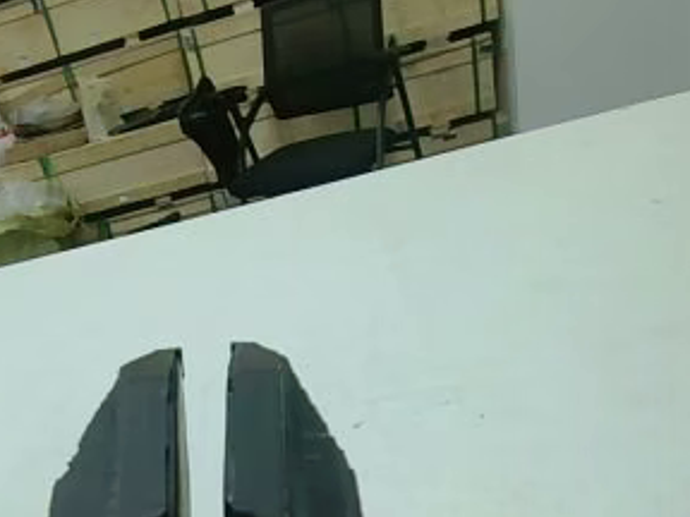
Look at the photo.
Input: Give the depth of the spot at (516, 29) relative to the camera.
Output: approximately 95.6 inches
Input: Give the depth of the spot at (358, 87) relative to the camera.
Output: approximately 90.9 inches
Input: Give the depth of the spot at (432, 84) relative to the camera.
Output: approximately 100.3 inches
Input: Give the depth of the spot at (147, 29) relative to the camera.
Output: approximately 99.7 inches
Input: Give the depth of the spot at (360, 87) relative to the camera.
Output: approximately 90.9 inches
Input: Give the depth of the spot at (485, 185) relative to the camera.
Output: approximately 22.4 inches
